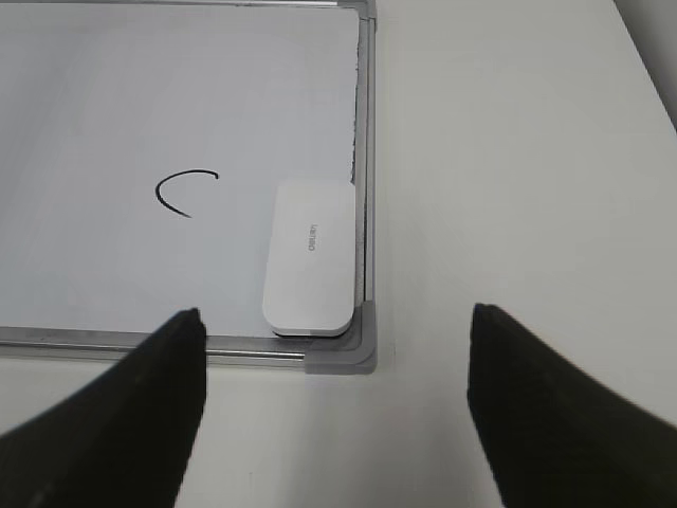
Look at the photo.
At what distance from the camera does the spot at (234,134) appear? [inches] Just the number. 19.1
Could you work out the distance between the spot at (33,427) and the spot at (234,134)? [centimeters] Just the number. 43.3
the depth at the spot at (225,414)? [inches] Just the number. 13.0
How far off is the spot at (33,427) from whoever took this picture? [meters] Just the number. 0.073
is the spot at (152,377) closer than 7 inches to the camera yes
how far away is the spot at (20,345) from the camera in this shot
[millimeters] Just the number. 354
